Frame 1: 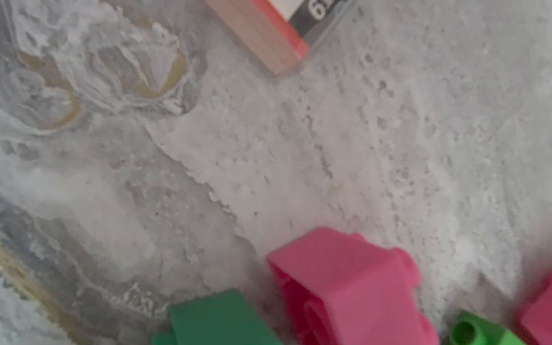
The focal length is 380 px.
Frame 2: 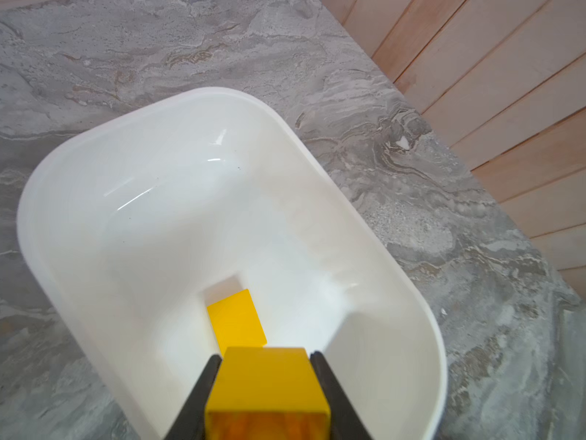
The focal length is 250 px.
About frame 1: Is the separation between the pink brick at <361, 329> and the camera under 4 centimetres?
nope
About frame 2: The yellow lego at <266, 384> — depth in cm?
6.9 centimetres
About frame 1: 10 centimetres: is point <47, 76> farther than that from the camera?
nope
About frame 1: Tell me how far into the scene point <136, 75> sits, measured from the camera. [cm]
8.8 centimetres
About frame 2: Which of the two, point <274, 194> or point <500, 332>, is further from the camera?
point <500, 332>
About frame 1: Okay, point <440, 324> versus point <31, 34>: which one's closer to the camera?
point <31, 34>
